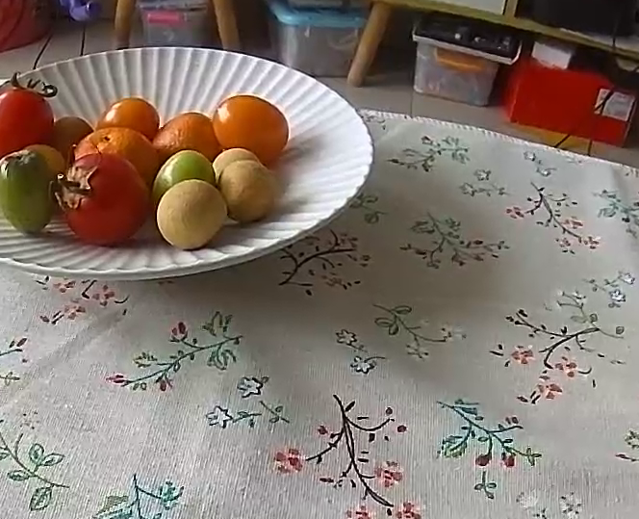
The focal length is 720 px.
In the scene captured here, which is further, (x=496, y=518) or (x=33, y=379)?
(x=33, y=379)

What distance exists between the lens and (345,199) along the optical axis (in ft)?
0.949

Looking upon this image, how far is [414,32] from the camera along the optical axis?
3.989 feet

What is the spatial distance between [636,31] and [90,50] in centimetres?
98.5

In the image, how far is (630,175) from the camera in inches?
17.18

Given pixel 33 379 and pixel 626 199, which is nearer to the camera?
pixel 33 379

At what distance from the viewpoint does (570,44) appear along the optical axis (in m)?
1.176

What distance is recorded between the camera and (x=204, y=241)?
0.902ft

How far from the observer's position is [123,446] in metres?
0.236

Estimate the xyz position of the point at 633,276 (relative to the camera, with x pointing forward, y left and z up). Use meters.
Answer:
(0.356, -0.167, -0.005)

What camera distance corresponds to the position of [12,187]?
27.0 cm

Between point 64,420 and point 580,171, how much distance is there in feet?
1.107

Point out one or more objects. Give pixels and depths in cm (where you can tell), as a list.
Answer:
- fruits (131, 164)
- white ribbed plate (326, 168): 32.7 cm

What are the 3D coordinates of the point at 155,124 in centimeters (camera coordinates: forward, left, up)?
(34.8, 8.0, 6.9)

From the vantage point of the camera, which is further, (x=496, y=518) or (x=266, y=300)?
(x=266, y=300)

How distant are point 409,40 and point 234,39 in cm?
31.9

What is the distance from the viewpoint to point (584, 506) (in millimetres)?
238

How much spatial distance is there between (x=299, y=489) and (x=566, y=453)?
104 mm
